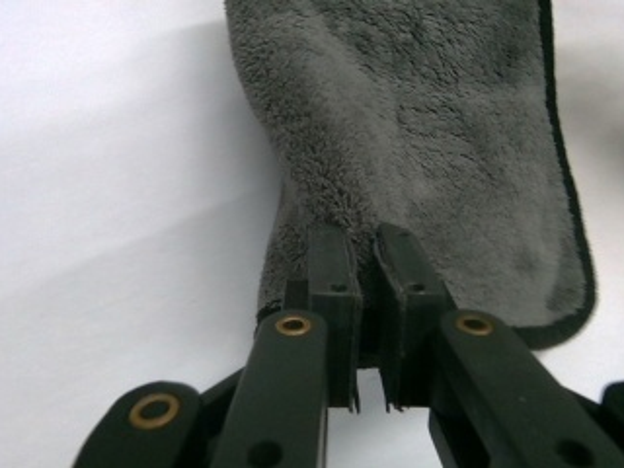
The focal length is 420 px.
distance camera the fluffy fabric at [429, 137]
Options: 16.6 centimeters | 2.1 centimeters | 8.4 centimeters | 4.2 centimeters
16.6 centimeters
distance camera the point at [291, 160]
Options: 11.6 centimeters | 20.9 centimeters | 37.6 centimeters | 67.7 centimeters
11.6 centimeters
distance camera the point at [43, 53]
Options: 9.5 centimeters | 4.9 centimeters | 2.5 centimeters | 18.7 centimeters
18.7 centimeters
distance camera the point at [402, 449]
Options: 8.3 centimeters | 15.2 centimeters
15.2 centimeters
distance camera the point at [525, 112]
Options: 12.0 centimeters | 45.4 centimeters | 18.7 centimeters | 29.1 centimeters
18.7 centimeters
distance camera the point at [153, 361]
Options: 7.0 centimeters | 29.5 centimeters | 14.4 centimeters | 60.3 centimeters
14.4 centimeters
